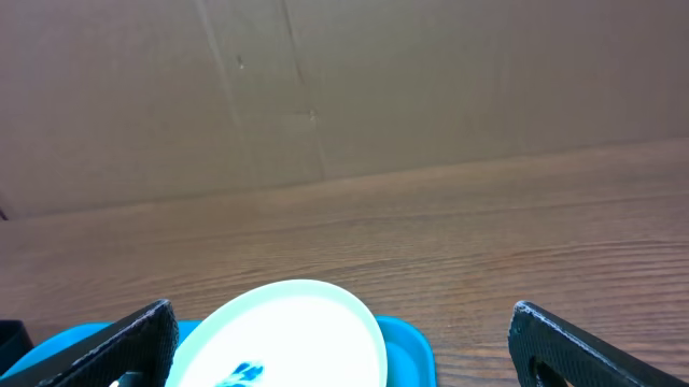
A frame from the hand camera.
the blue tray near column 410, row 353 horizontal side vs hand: Right.
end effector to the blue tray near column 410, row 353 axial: 133 millimeters.
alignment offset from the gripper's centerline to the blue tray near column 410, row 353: Right by 56 millimeters and down by 168 millimeters.
